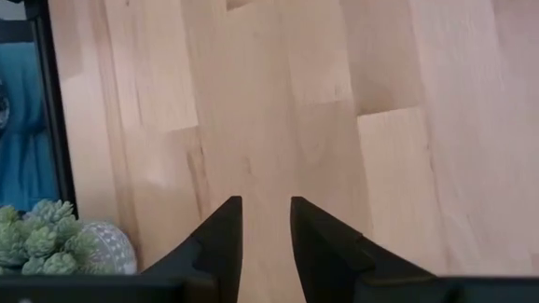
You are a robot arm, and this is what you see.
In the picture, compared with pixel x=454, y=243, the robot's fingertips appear higher.
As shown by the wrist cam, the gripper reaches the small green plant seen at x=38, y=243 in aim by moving down.
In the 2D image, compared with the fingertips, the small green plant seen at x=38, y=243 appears lower.
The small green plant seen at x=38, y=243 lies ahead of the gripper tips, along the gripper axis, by 10.4 cm.
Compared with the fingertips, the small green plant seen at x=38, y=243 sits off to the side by 17.1 cm to the left.
